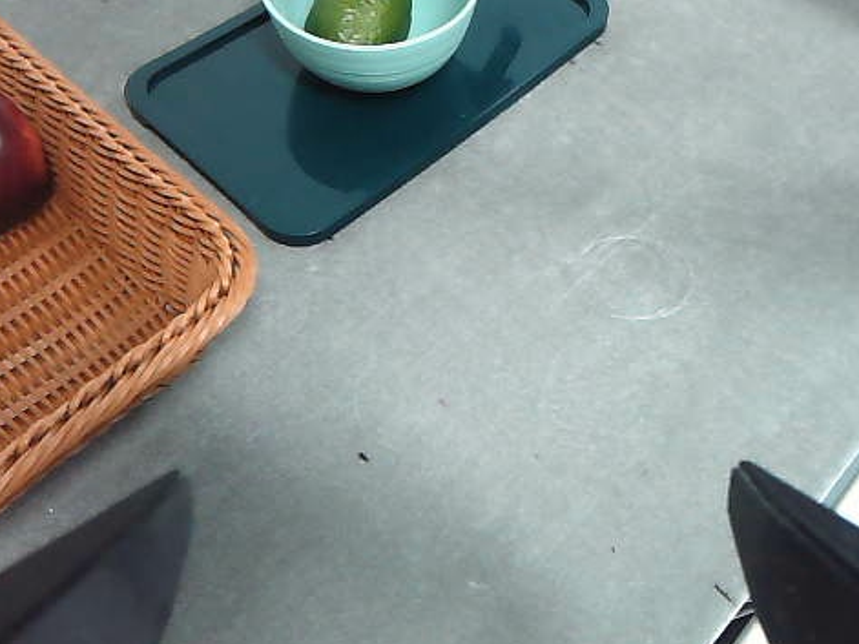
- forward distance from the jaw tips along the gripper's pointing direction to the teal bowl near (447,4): 0.400 meters
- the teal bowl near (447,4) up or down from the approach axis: Up
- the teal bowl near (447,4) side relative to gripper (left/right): Left
